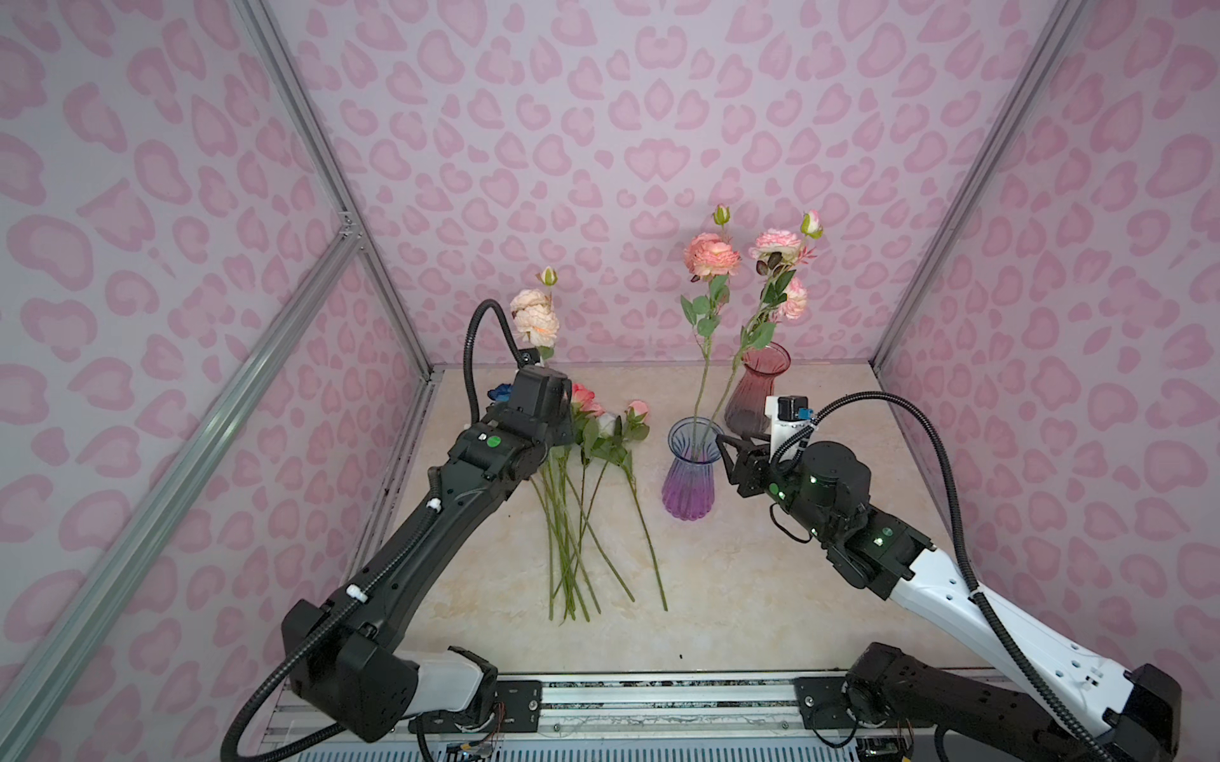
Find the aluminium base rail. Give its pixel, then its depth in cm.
(602, 709), 76.4 cm
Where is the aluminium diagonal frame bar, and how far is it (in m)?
(199, 456), 0.589 m
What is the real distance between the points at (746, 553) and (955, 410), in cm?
54.6
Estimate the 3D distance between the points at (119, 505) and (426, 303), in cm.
68.8
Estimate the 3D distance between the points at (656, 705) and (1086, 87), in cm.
114.6
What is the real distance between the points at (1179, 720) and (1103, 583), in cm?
36.4
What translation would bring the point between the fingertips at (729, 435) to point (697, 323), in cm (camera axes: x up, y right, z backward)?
17.8, -4.3, -4.1
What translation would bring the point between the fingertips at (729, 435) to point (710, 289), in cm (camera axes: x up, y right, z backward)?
23.1, -2.4, -3.1
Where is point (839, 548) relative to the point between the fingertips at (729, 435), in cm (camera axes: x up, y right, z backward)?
-11.7, 8.3, 18.9
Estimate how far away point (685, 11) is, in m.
0.731
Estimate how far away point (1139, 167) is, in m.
0.640
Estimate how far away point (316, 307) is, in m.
0.805
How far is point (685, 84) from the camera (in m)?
0.801
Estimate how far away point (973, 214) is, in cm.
92.2
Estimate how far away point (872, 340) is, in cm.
121.5
